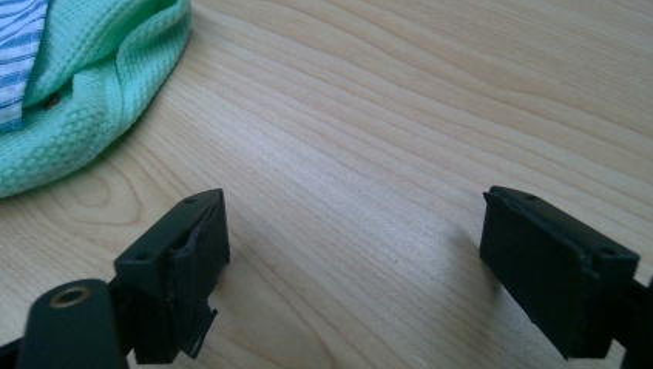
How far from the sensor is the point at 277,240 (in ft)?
0.345

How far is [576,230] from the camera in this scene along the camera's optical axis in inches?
2.58

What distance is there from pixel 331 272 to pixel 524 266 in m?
0.051

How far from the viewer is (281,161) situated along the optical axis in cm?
11.9

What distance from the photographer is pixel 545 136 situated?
0.126m

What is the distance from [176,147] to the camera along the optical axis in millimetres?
122

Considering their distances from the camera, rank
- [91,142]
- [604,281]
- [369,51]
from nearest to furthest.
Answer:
1. [604,281]
2. [91,142]
3. [369,51]

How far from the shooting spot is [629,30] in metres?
0.156

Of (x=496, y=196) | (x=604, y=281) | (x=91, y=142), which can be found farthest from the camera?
(x=91, y=142)

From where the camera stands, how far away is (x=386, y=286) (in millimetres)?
99

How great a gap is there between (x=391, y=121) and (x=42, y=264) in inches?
4.90

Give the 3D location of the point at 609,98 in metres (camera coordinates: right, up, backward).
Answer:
(0.115, 0.035, -0.136)

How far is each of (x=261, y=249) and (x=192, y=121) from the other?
0.195 feet

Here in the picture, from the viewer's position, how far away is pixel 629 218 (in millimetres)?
110

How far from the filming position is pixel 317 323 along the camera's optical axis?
0.307ft

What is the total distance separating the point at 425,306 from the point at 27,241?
0.407 feet

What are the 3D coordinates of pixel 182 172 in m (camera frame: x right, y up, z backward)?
(-0.050, 0.004, -0.117)

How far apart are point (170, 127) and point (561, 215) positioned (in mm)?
126

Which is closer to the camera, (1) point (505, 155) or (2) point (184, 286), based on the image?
(2) point (184, 286)

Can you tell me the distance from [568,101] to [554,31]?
0.144 feet

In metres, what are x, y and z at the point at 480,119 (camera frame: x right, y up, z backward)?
(0.060, 0.025, -0.129)

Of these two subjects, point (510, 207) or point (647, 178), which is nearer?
point (510, 207)

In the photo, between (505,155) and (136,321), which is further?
(505,155)
